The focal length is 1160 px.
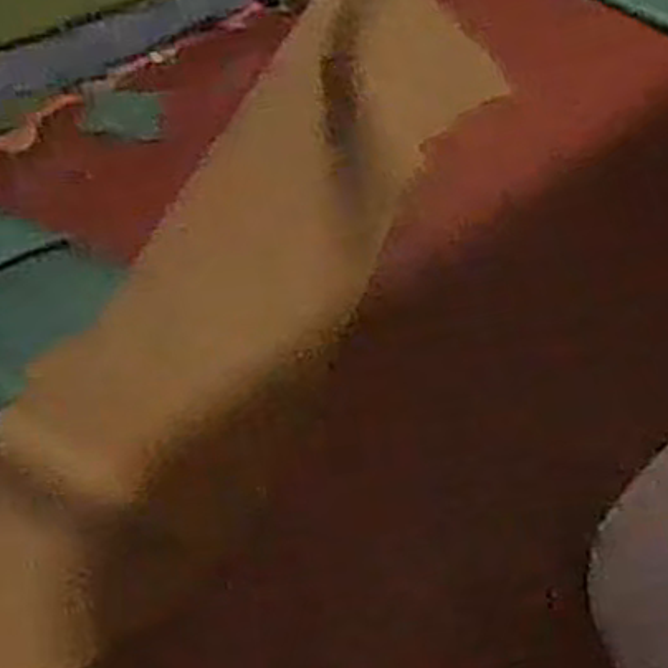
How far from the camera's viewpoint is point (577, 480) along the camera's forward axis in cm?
78.8

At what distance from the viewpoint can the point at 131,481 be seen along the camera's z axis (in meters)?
0.753

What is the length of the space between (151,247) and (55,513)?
0.196 meters

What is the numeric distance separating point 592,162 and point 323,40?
22.4 cm

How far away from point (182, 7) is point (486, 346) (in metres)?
0.341

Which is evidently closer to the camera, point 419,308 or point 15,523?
point 15,523

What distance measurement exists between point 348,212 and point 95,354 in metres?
0.205

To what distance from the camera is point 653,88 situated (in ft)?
2.961

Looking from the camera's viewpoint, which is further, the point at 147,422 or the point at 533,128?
the point at 533,128

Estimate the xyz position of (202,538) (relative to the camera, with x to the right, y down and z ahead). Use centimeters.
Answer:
(-8.5, 13.2, 75.5)

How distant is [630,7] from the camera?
93.0 centimetres

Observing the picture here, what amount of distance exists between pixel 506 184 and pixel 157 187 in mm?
256

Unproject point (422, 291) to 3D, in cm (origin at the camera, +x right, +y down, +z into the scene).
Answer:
(6.3, -3.0, 81.9)

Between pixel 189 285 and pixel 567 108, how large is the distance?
1.065 ft

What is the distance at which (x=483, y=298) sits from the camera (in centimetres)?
82.1

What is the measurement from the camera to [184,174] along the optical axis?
843mm

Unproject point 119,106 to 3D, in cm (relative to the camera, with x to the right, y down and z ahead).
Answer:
(-15.7, -16.7, 84.7)

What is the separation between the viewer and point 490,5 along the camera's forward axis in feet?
2.972

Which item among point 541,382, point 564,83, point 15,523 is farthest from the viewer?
point 564,83

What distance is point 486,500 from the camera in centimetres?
78.1

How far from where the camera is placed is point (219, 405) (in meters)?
0.772

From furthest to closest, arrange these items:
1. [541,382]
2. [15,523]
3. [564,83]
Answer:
[564,83]
[541,382]
[15,523]
